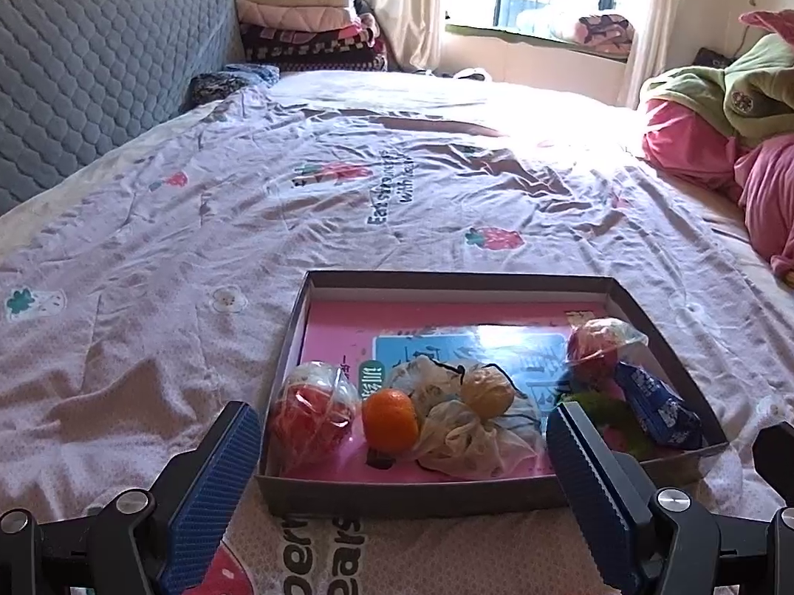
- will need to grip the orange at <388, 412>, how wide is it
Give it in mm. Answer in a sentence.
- From the image, the width of the orange at <388, 412> is estimated at 32 mm.
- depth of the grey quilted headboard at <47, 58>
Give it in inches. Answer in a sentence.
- The range from the camera to the grey quilted headboard at <47, 58> is 22.2 in.
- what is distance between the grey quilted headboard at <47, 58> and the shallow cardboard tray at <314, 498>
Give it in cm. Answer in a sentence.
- The Euclidean distance from the grey quilted headboard at <47, 58> to the shallow cardboard tray at <314, 498> measures 88.5 cm.
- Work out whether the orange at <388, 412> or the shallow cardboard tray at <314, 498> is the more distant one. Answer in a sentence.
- Between the orange at <388, 412> and the shallow cardboard tray at <314, 498>, the greater distance from the camera belongs to the orange.
